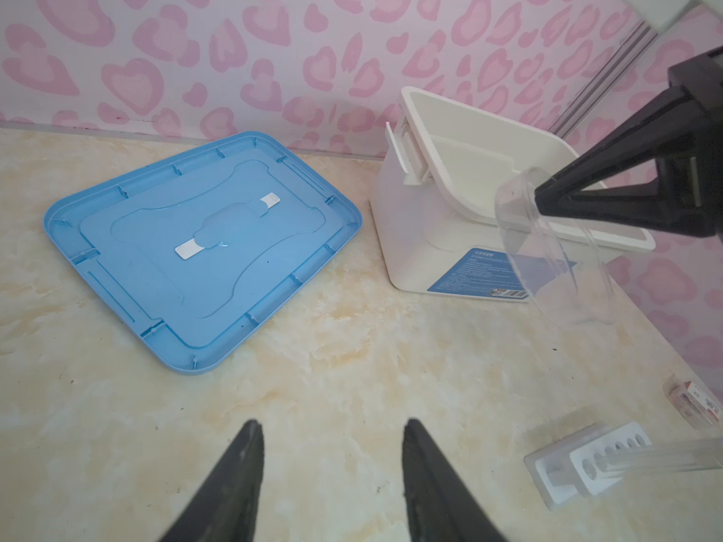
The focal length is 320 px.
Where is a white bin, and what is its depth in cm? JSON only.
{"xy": [459, 150], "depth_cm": 52.6}
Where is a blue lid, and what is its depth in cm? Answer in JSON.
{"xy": [196, 240], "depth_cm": 38.6}
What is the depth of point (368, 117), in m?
0.608
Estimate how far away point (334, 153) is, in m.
0.639
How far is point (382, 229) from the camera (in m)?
0.483
